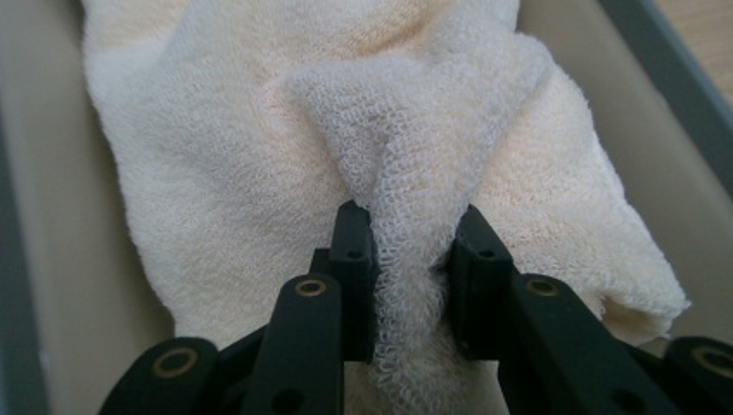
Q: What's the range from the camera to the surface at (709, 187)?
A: approximately 118 mm
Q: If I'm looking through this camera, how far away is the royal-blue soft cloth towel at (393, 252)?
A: royal-blue soft cloth towel not found
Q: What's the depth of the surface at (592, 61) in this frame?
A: approximately 141 mm
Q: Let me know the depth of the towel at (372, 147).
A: approximately 91 mm
